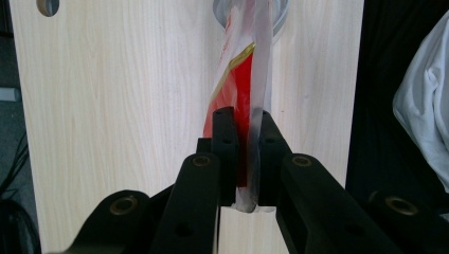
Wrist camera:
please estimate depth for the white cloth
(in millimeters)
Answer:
331 mm
